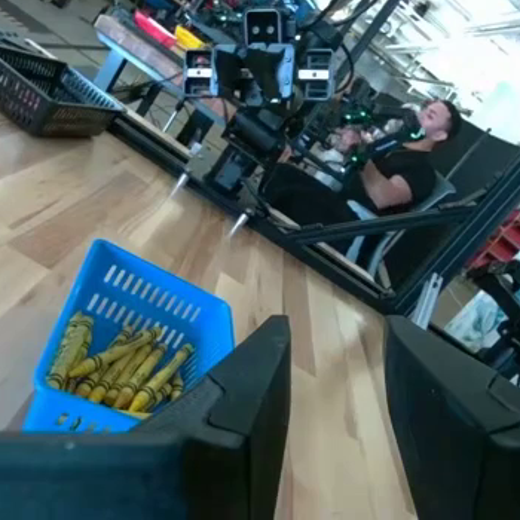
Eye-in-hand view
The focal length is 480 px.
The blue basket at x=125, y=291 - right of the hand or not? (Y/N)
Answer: N.
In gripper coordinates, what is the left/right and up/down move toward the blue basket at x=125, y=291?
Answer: Left 13.9cm, then down 9.1cm.
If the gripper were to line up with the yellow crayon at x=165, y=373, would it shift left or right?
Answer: Left.
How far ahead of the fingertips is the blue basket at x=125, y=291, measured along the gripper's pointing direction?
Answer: 22.9cm.
